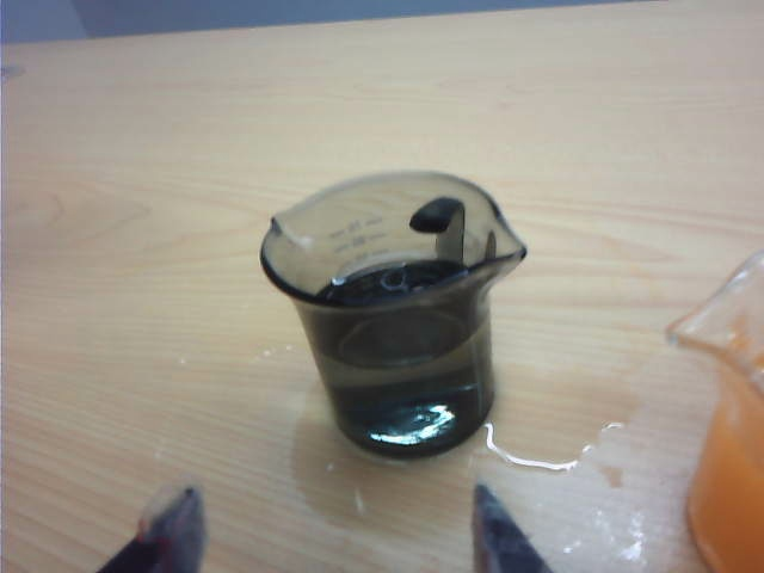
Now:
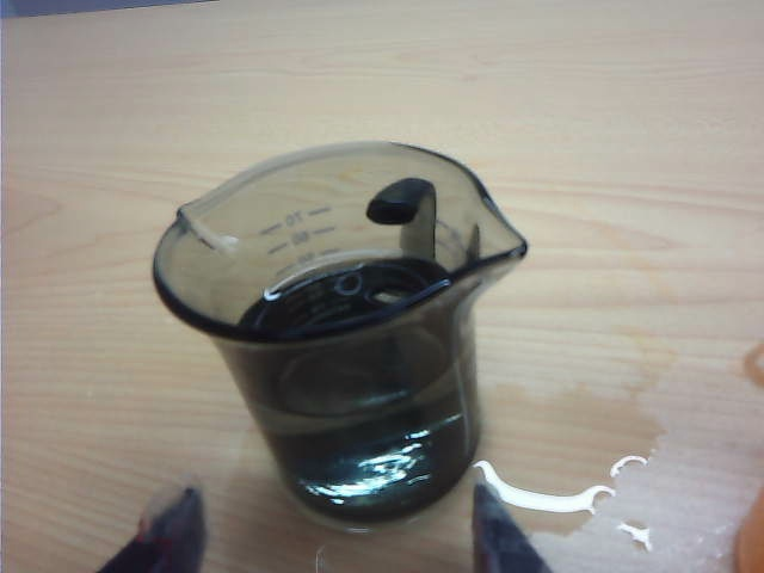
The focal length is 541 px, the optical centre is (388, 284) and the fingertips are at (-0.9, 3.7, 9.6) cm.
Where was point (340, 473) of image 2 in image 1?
[382, 419]
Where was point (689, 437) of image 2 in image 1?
[661, 409]
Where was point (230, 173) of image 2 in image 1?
[292, 186]
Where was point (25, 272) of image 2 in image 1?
[124, 263]
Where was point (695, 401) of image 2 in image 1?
[670, 382]
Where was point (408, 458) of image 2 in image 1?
[433, 413]
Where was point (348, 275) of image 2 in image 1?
[393, 271]
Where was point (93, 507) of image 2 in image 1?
[192, 442]
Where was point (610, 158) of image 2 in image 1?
[622, 181]
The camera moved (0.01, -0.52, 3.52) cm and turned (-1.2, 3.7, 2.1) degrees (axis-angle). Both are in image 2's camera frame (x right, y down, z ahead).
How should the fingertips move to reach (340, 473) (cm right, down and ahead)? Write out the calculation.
Same point in image 1: (382, 419)
Lens distortion: small
Without the rotation = (382, 419) rotated by (1.2, -3.7, -2.1) degrees = (352, 408)
Shift in y = 408 - 473 = -65 px
Pixels from centre = 408 - 284 = 124 px
Depth = (focal length * move down - pixels from centre * move ahead) / shift = (541 * (-0.52) - 124 * 3.52) / (-65) = (-281.32 - 436.48) / (-65) = -717.8 / (-65) = 11.0 cm
Right of the camera = (x - centre x) * depth / focal length = (340 - 388) * 11.0 / 541 = -1.0 cm
Down from the camera = (y - centre y) * depth / focal length = (473 - 284) * 11.0 / 541 = 3.8 cm
From the fingertips = (right, down, depth) - fingertips = (-1.0, 3.8, 11.0) - (-0.9, 3.7, 9.6) = (-0.1, 0.1, 1.4) cm
Would closing now pinch that exact spot? maybe
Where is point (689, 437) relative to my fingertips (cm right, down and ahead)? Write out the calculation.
Same point in image 1: (661, 409)
Lens distortion: small
Without the rotation = (661, 409) rotated by (1.2, -3.7, -2.1) degrees = (621, 384)
Shift in x = 621 - 689 = -68 px
Pixels from centre = 621 - 388 = 233 px
Depth = (focal length * move right - pixels from centre * move ahead) / shift = (541 * 0.01 - 233 * 3.52) / (-68) = (5.41 - 820.16) / (-68) = -814.75 / (-68) = 12.0 cm
Right of the camera = (x - centre x) * depth / focal length = (689 - 388) * 12.0 / 541 = 6.7 cm
Down from the camera = (y - centre y) * depth / focal length = (437 - 284) * 12.0 / 541 = 3.4 cm
From the fingertips = (right, down, depth) - fingertips = (6.7, 3.4, 12.0) - (-0.9, 3.7, 9.6) = (7.6, -0.3, 2.4) cm
Would closing now pinch that exact spot? no
